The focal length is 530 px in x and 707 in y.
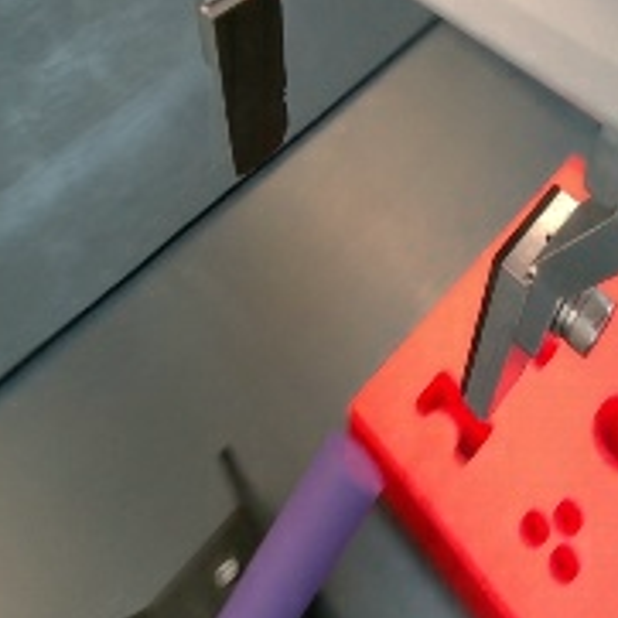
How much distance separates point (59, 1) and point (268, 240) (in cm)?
19.3

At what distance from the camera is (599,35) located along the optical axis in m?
0.069

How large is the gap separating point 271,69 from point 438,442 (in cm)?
20.7

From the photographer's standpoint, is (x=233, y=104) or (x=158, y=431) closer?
(x=233, y=104)

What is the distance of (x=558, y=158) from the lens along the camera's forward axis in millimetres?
459

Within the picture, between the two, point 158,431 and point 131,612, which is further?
point 158,431

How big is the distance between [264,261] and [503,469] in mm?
218

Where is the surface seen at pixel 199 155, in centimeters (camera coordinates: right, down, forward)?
(-8.7, -9.2, 43.7)

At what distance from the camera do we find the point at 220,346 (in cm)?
39.6

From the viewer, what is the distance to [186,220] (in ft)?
1.426

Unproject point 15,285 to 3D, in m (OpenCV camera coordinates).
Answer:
(-0.207, -0.012, 0.386)

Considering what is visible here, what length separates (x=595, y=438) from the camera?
0.993 feet

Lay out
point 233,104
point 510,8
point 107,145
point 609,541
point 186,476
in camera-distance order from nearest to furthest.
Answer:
point 510,8 < point 233,104 < point 609,541 < point 186,476 < point 107,145

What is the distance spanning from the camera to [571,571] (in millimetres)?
277

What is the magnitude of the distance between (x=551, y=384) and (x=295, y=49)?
0.983 ft

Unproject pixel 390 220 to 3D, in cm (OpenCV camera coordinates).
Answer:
(6.7, -5.4, 43.8)

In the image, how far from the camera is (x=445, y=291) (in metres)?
0.407

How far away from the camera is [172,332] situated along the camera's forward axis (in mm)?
402

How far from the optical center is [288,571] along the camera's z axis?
24.0 cm

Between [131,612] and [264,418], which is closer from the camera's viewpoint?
[131,612]

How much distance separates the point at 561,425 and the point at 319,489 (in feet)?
0.534

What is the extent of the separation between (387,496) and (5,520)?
0.250 metres

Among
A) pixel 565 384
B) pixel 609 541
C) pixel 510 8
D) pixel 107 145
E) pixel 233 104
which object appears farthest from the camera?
pixel 107 145
